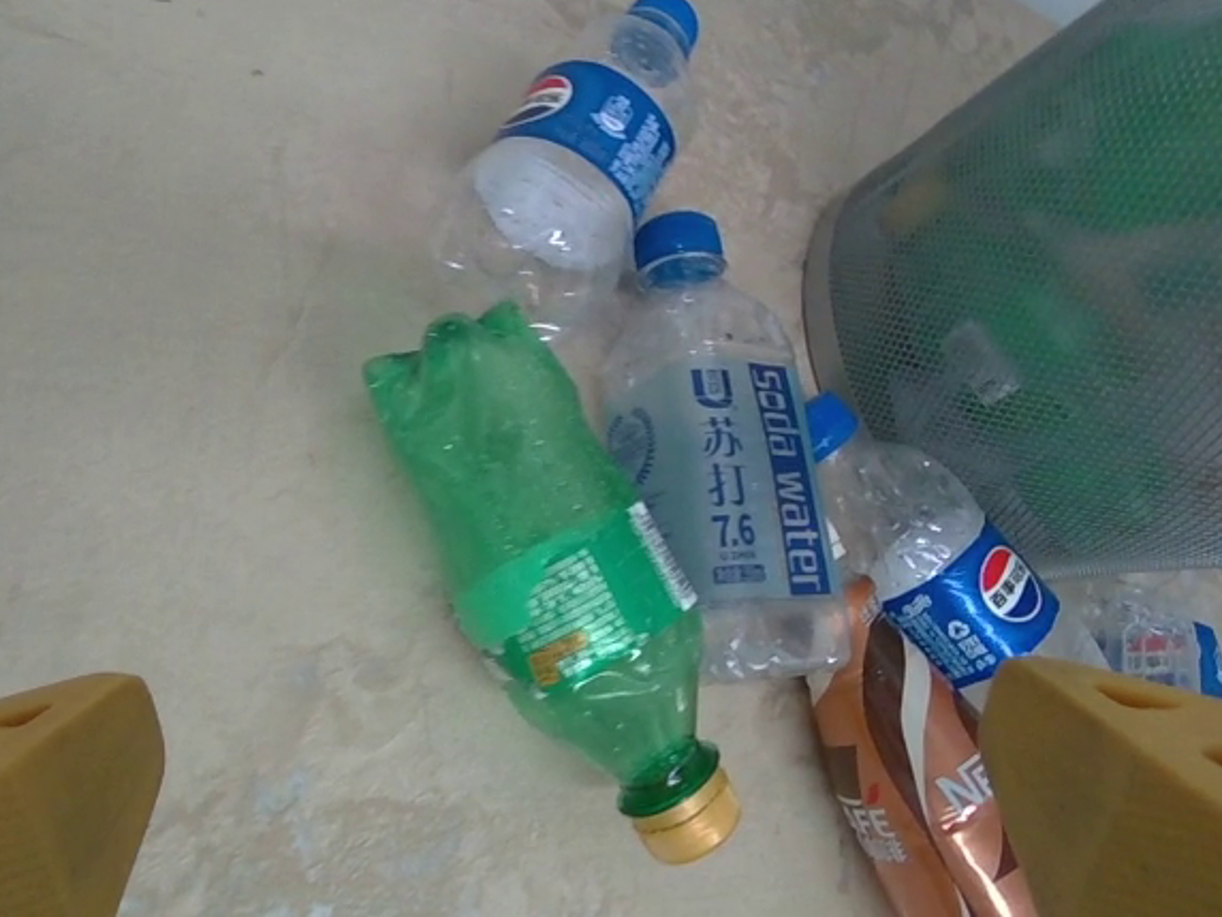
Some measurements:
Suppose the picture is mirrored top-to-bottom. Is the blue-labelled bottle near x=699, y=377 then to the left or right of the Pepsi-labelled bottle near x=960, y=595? Left.
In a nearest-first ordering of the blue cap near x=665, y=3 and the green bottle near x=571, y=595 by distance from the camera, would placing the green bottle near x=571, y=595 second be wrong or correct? Wrong.
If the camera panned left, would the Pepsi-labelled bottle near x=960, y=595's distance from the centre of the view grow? Yes.
